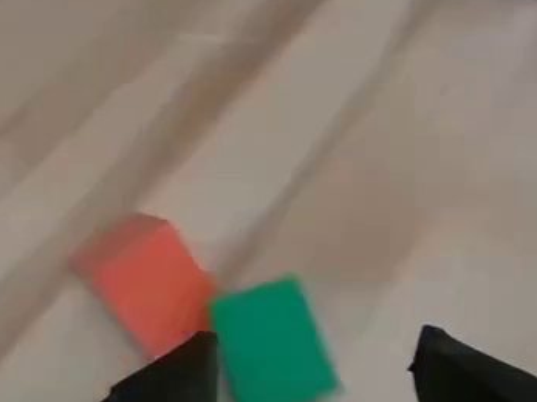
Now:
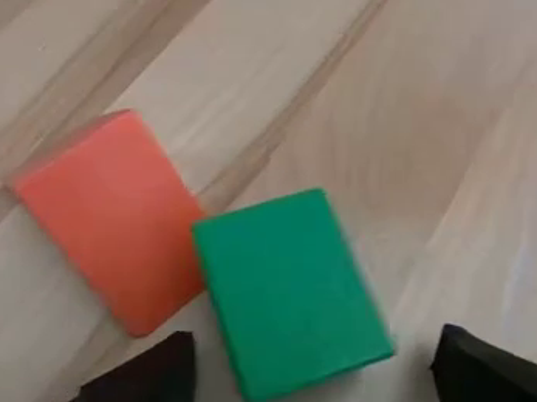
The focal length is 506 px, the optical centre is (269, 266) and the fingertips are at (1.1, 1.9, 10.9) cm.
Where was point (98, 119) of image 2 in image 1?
[141, 222]
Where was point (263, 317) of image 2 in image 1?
[255, 367]
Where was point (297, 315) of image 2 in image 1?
[277, 366]
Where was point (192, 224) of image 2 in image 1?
[208, 304]
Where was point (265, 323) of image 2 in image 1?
[256, 371]
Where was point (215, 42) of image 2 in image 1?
[224, 156]
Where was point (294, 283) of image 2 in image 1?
[275, 346]
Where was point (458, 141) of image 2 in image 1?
[404, 231]
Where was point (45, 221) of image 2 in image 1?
[100, 293]
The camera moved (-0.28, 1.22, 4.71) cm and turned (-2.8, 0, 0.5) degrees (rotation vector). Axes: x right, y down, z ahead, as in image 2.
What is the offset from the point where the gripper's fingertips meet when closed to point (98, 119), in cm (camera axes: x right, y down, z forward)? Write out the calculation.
Match in image 1: (141, 222)
Lens distortion: small
Corrected for the turn = (141, 222) rotated by (2.8, 0, -0.5) degrees = (140, 198)
Parallax in y = 198 - 119 = 79 px
Pixels from centre = 198 - 266 = -68 px
Depth = (focal length * move down - pixels from centre * move ahead) / parallax = (506 * 1.22 - (-68) * 4.71) / 79 = (617.32 - (-320.28)) / 79 = 937.6 / 79 = 11.9 cm
Right of the camera = (x - centre x) * depth / focal length = (98 - 269) * 11.9 / 506 = -4.0 cm
Down from the camera = (y - centre y) * depth / focal length = (119 - 266) * 11.9 / 506 = -3.5 cm
From the fingertips = (right, down, depth) - fingertips = (-4.0, -3.5, 11.9) - (1.1, 1.9, 10.9) = (-5.1, -5.4, 1.0) cm
Between the fingers? no
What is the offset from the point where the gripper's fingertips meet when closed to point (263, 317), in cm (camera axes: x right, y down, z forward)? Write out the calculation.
Match in image 1: (255, 367)
Lens distortion: small
Corrected for the turn = (255, 367) rotated by (2.8, 0, -0.5) degrees = (256, 342)
Parallax in y = 342 - 317 = 25 px
Pixels from centre = 342 - 266 = 76 px
Depth = (focal length * move down - pixels from centre * move ahead) / parallax = (506 * 1.22 - 76 * 4.71) / 25 = (617.32 - 357.96) / 25 = 259.36 / 25 = 10.4 cm
Right of the camera = (x - centre x) * depth / focal length = (263 - 269) * 10.4 / 506 = -0.1 cm
Down from the camera = (y - centre y) * depth / focal length = (317 - 266) * 10.4 / 506 = 1.0 cm
From the fingertips = (right, down, depth) - fingertips = (-0.1, 1.0, 10.4) - (1.1, 1.9, 10.9) = (-1.2, -0.9, -0.5) cm
Between the fingers? yes
